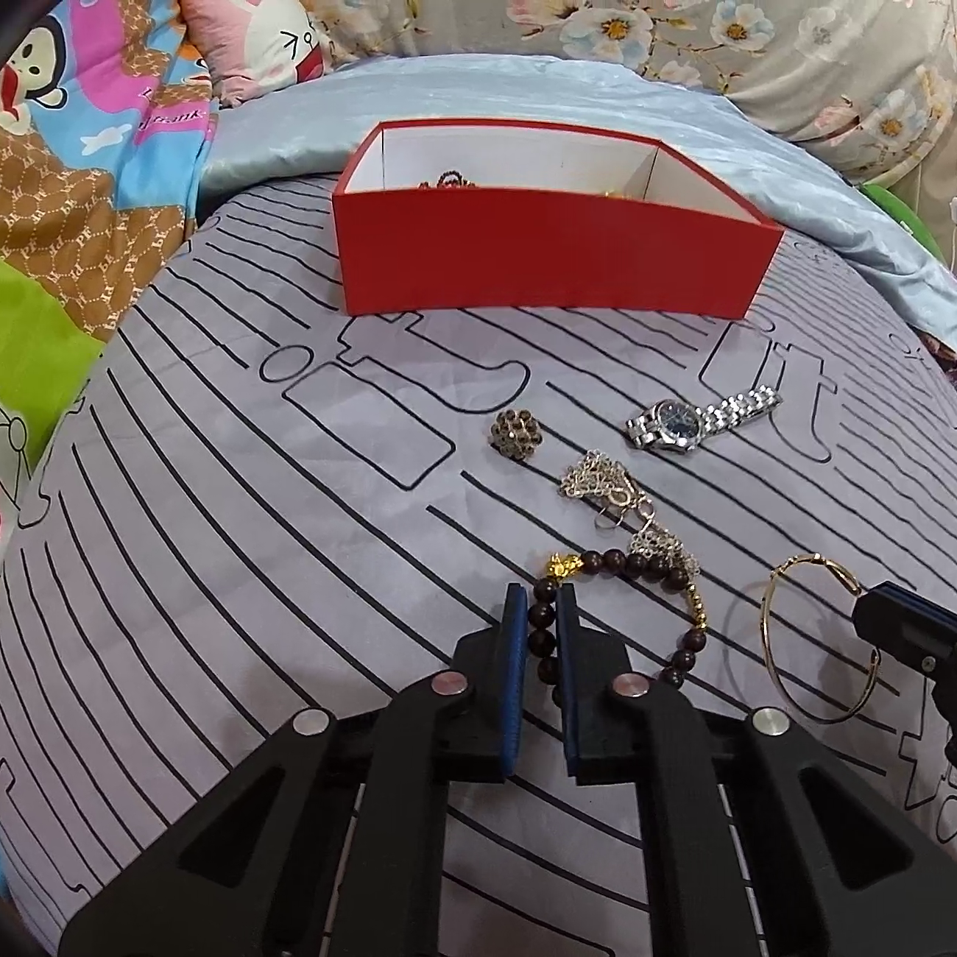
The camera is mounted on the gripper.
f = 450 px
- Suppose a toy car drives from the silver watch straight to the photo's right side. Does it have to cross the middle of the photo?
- No.
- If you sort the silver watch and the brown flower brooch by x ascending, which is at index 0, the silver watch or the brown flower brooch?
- The brown flower brooch.
